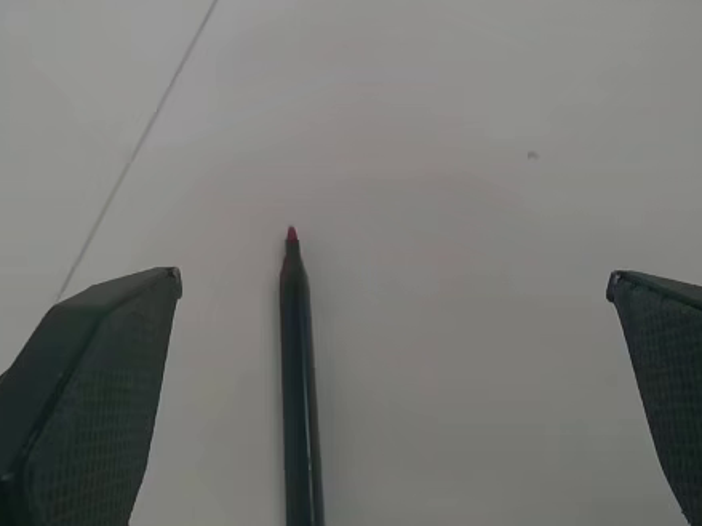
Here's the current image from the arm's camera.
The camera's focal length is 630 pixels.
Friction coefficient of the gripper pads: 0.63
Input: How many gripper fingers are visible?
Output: Two fingers
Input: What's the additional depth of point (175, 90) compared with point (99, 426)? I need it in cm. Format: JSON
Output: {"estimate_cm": 23.0}
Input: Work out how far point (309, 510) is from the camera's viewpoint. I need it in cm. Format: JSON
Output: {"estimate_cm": 17.8}
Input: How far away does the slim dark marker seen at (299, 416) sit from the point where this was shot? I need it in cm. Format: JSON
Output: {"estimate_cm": 19.3}
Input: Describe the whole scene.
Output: A dark, slim pen or marker with a reddish tip lies on a plain, pale surface, pointing away from the camera. Dark gripper fingers with textured inner faces show at the left and right edges. A thin grey line crosses the upper left of the surface, and there is a small dark speck at the upper right.
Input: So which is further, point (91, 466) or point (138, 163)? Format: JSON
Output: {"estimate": "point (138, 163)"}
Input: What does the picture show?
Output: A slim dark pen or marker with a reddish tip lies on a pale surface between two dark gripper fingers.
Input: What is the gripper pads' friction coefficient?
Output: The gripper pads' friction coefficient is 0.63.
